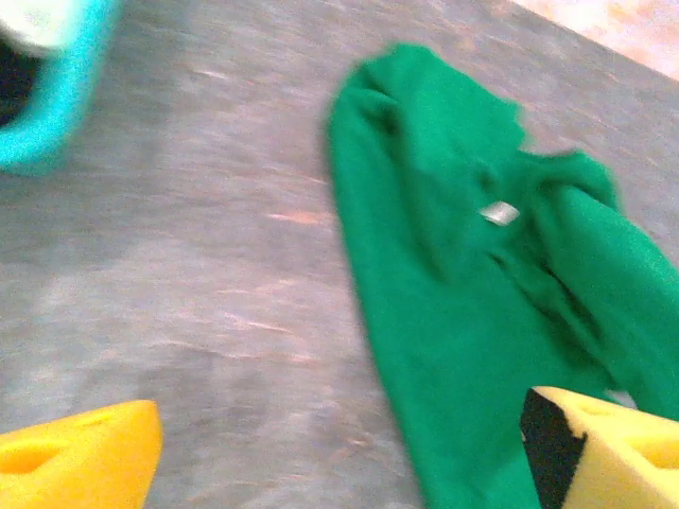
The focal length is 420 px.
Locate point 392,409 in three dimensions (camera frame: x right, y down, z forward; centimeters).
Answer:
(4.1, 11.0, 29.6)

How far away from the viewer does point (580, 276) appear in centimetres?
31.0

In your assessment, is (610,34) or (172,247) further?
(610,34)

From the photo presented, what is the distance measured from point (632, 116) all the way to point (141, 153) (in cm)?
51.2

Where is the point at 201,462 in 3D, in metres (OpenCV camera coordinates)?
(-0.081, 0.126, 0.251)

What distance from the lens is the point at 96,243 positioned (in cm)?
26.2

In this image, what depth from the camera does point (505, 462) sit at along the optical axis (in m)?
0.306

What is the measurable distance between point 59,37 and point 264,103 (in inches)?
5.46

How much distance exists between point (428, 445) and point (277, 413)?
0.108 metres

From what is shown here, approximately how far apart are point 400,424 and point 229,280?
0.510ft

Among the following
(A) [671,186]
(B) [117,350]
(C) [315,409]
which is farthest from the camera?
(A) [671,186]

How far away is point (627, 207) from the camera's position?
42.8 centimetres

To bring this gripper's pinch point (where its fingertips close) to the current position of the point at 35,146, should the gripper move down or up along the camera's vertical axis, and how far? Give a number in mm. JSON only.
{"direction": "up", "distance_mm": 79}

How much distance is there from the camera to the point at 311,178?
320 millimetres

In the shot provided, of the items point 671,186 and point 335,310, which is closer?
point 335,310

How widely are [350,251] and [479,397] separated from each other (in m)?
0.145

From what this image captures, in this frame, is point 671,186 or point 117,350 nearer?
point 117,350

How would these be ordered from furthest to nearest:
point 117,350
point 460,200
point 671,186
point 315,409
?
point 671,186 > point 460,200 > point 315,409 > point 117,350

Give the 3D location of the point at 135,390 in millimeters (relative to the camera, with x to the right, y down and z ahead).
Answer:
(-120, 81, 249)

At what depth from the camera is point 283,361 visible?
0.923 feet

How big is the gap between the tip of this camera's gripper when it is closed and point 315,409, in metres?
0.200

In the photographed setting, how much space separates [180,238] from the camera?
279mm

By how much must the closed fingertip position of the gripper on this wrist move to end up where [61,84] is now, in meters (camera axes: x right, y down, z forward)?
(-0.118, -0.108, 0.083)

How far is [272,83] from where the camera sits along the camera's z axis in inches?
12.97

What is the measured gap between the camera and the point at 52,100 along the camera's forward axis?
17.4 centimetres

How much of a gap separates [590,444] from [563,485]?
0.015m

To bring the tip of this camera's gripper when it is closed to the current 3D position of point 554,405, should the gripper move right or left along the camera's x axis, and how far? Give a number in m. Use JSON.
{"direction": "right", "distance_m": 0.041}
